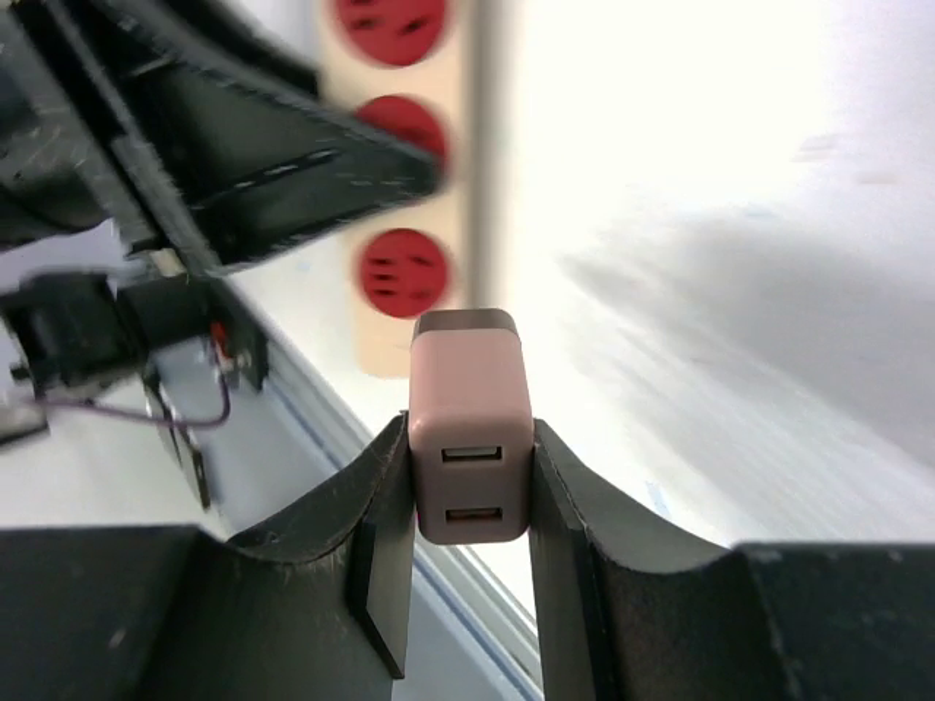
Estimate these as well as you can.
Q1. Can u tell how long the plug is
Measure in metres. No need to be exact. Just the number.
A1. 0.06

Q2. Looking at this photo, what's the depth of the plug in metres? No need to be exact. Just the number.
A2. 0.12

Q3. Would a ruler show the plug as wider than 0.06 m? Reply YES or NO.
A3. NO.

